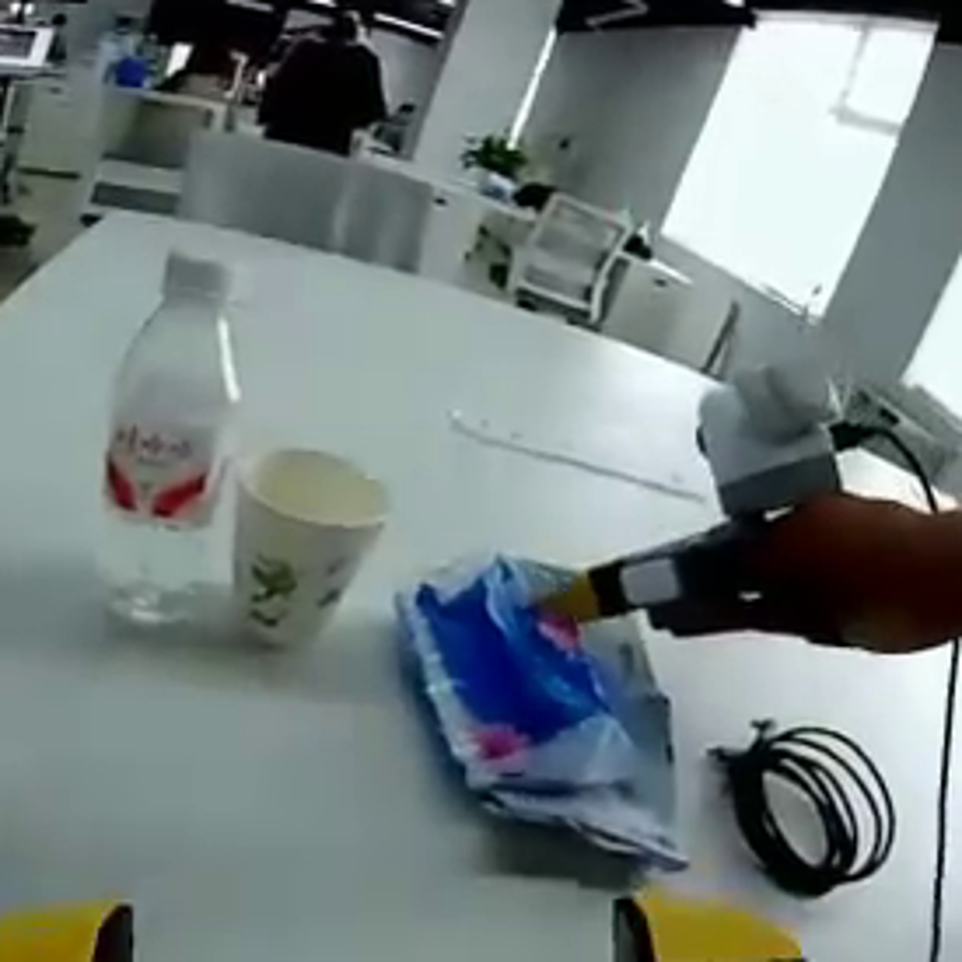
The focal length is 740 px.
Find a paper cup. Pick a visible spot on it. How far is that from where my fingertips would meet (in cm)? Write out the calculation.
Where the fingertips would meet: at (360, 871), depth ≈ 12.4 cm
Paper cup: at (299, 543), depth ≈ 32.0 cm
Ahead = object depth - fingertip depth = 32.0 - 12.4 = 19.6 cm
Right of the fingertips ≈ -3.0 cm
Down from the fingertips ≈ -6.9 cm
Distance = √(ahead² + right² + down²) = √(19.6² + (-3.0)² + (-6.9)²) = 21.0 cm
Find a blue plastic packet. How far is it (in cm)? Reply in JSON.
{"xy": [536, 704], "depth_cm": 33.7}
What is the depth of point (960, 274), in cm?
214.2
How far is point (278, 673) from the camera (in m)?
0.35
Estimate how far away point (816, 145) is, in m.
2.94
